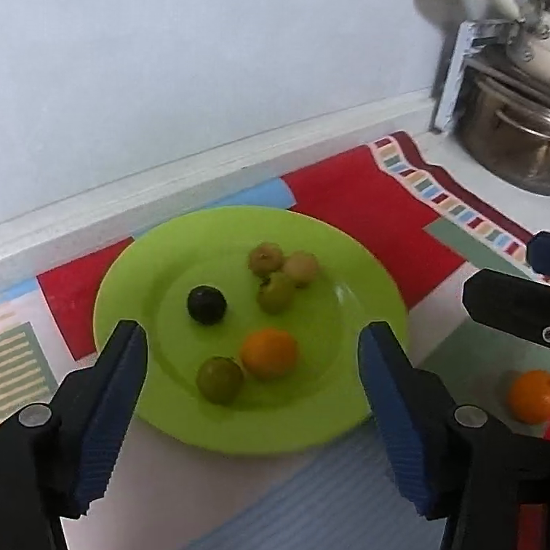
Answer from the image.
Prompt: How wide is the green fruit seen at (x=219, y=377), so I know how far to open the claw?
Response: 2.8 cm

